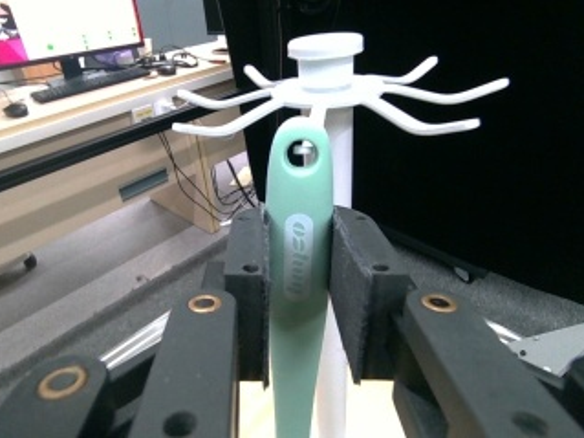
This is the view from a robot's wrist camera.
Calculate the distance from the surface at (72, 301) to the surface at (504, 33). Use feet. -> about 5.6 ft
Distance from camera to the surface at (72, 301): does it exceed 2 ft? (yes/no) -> yes
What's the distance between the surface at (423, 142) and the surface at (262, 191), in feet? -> about 2.1 ft
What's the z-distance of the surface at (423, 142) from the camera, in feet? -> about 4.5 ft
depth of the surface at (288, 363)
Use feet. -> about 0.5 ft
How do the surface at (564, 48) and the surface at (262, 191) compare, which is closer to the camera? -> the surface at (564, 48)
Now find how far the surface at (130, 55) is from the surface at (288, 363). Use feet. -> about 6.3 ft
